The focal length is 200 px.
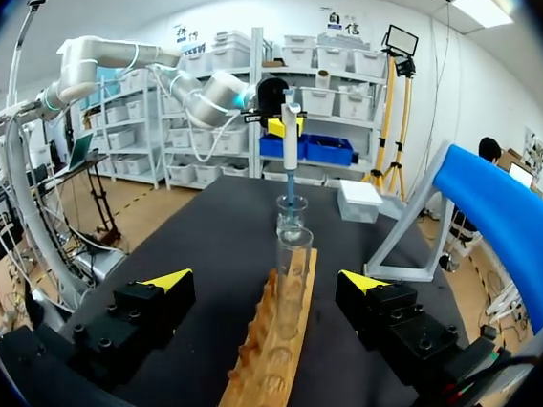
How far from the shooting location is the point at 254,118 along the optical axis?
389 mm

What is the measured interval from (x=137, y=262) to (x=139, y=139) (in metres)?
3.25

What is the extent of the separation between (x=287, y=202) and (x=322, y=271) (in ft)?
0.55

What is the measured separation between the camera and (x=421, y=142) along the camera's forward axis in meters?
1.83

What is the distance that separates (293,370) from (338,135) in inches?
90.94

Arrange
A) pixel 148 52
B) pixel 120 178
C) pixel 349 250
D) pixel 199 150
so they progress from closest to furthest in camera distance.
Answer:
pixel 349 250 < pixel 148 52 < pixel 199 150 < pixel 120 178

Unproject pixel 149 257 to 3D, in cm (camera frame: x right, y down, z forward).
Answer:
(-25.2, 11.3, 35.3)

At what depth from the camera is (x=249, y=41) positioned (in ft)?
5.17

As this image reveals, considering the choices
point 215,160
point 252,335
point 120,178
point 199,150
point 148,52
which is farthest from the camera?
point 120,178

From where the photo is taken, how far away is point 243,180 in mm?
725

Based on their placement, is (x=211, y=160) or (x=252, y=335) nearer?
(x=252, y=335)

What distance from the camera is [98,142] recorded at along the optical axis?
2.38 m

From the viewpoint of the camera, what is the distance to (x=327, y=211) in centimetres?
54.6

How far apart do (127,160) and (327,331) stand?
10.812 ft

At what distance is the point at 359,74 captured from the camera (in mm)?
1337

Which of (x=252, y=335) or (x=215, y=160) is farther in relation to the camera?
(x=215, y=160)

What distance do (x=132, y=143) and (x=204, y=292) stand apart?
332.2 cm

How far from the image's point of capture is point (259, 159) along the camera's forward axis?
1.94 m

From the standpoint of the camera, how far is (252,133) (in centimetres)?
181.2

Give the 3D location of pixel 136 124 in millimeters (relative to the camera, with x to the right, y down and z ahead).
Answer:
(-2209, -1293, 2579)

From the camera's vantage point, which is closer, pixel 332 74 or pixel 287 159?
pixel 287 159

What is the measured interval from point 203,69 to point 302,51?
3.263ft

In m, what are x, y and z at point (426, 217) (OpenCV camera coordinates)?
(1.971, 0.179, 1.998)
